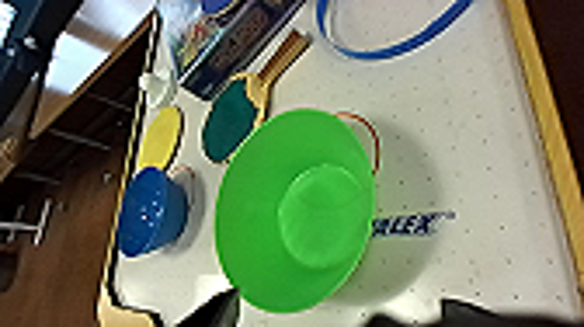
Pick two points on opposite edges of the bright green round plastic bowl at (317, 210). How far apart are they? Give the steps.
Real size ≈ 18.6 cm
Endpoints: (217, 210), (373, 210)
Size in pixels = 373 − 217 = 156 px
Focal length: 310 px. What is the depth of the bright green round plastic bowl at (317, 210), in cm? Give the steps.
Distance = focal length × real size ÷ size in pixels = 310 × 18.6 ÷ 156 = 37.0 cm
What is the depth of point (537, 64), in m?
0.25
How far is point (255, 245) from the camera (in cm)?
38.2
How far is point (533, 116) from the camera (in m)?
0.26
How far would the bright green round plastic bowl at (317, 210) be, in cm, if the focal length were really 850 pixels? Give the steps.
Distance = focal length × real size ÷ size in pixels = 850 × 18.6 ÷ 156 = 101.3 cm
